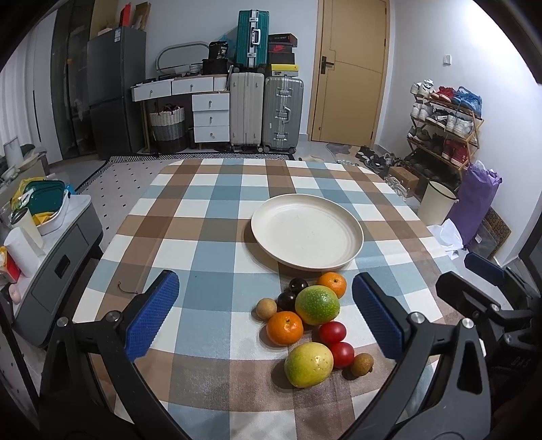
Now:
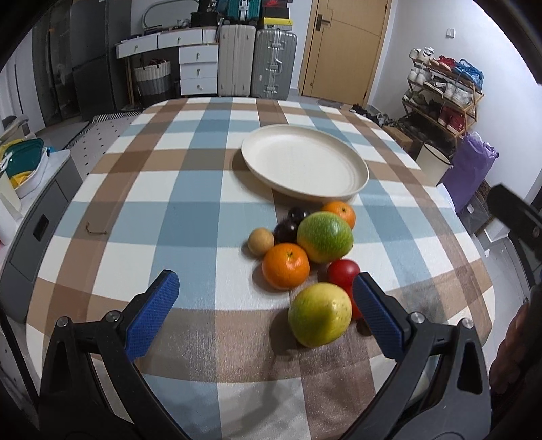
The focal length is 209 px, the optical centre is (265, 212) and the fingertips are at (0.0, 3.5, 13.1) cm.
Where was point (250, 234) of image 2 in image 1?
[258, 302]
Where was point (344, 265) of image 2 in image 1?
[332, 326]
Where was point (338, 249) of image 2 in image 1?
[326, 316]
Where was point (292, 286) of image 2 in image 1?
[290, 343]
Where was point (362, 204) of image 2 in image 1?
[357, 268]
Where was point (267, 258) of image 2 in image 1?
[270, 322]
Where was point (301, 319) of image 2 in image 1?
[293, 368]
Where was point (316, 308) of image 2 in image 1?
[303, 361]
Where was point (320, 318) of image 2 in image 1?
[306, 369]
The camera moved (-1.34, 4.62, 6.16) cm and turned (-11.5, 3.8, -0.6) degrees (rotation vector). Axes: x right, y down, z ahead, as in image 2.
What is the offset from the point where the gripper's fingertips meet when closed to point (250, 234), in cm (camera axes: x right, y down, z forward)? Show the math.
In image 1: (258, 302)
Lens distortion: too large to triangulate
Depth ~ 23.4 cm
Right of the camera = (x - centre x) * depth / focal length = (250 - 265) * 23.4 / 209 = -1.7 cm
Down from the camera = (y - centre y) * depth / focal length = (234 - 212) * 23.4 / 209 = 2.5 cm
Offset = (right, down, depth) - fingertips = (-1.7, 2.5, 23.4) - (0.0, 3.5, 13.1) = (-1.7, -1.0, 10.3) cm
Between the fingers? no
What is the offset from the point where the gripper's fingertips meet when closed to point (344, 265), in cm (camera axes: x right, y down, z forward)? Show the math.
In image 1: (332, 326)
Lens distortion: too large to triangulate
Depth ~ 20.6 cm
Right of the camera ~ 8.4 cm
Down from the camera ~ 5.7 cm
Offset = (right, down, depth) - fingertips = (8.4, 5.7, 20.6) - (0.0, 3.5, 13.1) = (8.4, 2.2, 7.5) cm
Between the fingers? no
